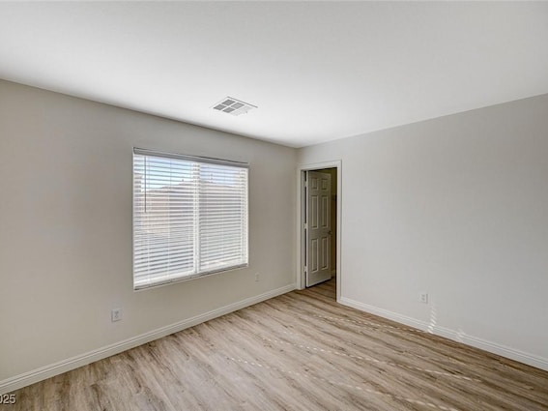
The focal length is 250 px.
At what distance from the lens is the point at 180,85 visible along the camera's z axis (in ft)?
6.96

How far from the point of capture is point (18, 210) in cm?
200

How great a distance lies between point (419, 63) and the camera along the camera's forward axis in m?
1.80

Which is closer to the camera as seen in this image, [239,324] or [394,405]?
[394,405]

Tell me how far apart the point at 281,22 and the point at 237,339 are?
288 cm

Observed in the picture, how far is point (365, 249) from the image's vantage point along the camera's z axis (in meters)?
3.56

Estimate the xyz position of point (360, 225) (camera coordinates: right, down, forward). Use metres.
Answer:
(1.22, 0.29, 3.63)

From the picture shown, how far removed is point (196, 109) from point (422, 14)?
6.75ft

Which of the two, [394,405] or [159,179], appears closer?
[394,405]

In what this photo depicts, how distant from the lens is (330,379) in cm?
216

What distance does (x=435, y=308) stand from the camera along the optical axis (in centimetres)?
293

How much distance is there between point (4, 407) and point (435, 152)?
4.48 meters

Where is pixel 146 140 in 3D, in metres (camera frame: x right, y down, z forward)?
(-1.38, -0.70, 2.72)

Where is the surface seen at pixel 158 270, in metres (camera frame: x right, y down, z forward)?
(-1.29, 0.72, 2.79)

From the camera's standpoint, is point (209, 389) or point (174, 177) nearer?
point (209, 389)

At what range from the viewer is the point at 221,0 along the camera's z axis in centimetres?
124

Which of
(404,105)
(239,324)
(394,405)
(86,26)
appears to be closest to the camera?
(86,26)

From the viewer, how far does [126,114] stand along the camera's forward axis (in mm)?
2598

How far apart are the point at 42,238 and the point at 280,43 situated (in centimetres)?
243

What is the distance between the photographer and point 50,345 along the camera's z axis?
215cm

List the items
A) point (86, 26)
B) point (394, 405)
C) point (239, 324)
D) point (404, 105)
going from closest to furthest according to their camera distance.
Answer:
1. point (86, 26)
2. point (394, 405)
3. point (404, 105)
4. point (239, 324)

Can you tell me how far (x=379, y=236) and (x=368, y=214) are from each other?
331 millimetres

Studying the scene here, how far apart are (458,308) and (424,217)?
1.04 meters
